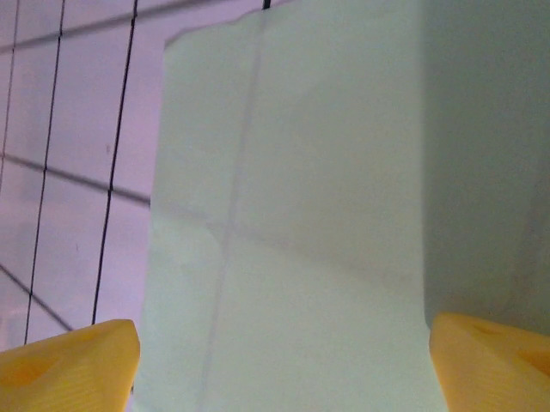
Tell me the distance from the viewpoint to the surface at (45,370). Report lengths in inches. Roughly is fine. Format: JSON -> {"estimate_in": 3}
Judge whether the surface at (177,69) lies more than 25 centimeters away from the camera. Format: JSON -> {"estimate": false}
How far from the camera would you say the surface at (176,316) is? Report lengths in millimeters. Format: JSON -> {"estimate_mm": 161}
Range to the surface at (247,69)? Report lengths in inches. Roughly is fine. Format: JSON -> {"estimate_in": 5}
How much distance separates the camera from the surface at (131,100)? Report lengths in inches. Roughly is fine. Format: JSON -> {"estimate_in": 7}
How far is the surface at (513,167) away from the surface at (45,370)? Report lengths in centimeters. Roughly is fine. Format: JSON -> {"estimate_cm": 12}
